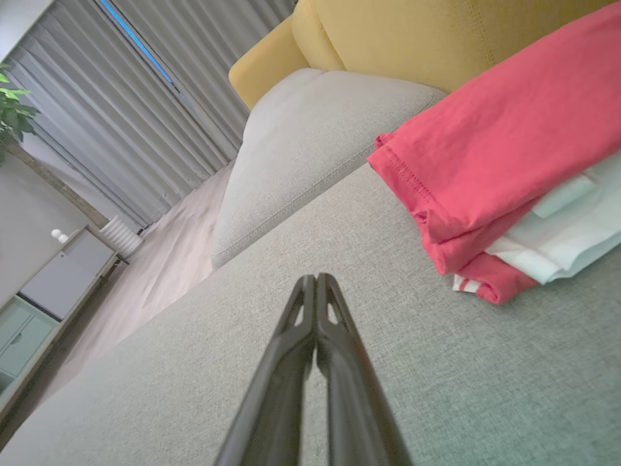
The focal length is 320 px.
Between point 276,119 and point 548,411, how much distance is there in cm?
113.0

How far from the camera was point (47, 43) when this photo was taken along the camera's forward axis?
3019mm

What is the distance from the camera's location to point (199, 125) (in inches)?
137.14

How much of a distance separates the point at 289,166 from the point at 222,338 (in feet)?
1.407

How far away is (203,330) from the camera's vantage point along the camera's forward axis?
0.307 meters

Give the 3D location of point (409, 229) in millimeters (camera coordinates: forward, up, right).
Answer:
(236, 2, 73)

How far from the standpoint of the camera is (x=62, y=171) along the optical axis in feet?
10.904

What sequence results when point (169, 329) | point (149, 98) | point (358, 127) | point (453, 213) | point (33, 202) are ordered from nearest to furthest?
point (453, 213), point (169, 329), point (358, 127), point (33, 202), point (149, 98)

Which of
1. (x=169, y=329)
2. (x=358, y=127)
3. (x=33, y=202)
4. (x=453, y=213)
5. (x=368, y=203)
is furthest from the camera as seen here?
(x=33, y=202)

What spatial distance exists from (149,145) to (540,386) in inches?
156.80

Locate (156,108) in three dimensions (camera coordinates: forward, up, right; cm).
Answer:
(336.6, 127.6, -157.9)

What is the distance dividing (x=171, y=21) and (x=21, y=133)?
1.637m

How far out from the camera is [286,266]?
0.301 metres

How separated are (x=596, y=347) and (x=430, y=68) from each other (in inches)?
23.93

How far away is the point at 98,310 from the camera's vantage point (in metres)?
2.360

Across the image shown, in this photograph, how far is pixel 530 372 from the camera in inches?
5.02

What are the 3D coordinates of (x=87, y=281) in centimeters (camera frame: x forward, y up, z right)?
(240.8, -37.0, -171.8)

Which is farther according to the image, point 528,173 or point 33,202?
point 33,202

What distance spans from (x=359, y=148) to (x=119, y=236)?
3207 mm

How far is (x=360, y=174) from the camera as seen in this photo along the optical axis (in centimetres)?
38.8

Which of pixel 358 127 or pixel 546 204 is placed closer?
pixel 546 204

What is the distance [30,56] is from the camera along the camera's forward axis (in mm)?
3047

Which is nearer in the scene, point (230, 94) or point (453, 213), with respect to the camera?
point (453, 213)
